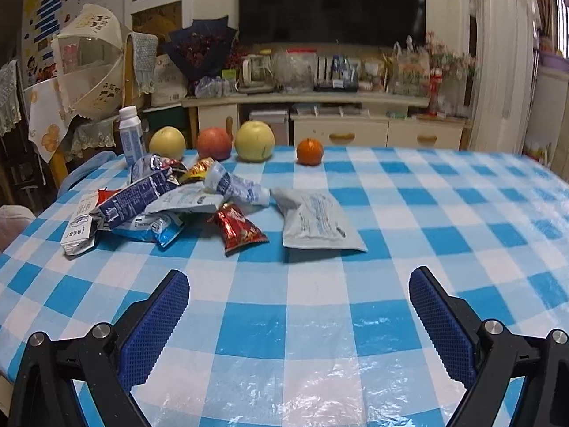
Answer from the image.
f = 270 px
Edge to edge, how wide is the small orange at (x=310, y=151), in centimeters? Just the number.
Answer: 5.1
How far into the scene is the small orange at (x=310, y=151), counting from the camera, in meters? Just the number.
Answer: 0.502
